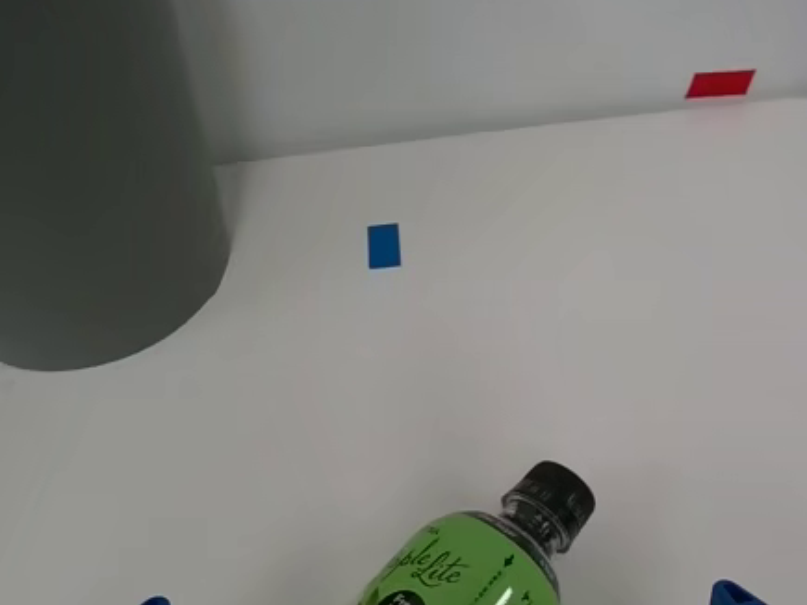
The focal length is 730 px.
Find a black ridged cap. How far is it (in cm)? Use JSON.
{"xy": [557, 492], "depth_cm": 28.0}
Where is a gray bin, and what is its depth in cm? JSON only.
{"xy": [110, 210], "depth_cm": 32.9}
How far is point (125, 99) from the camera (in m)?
0.305
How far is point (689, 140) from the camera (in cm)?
48.2
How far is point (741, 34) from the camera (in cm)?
47.4
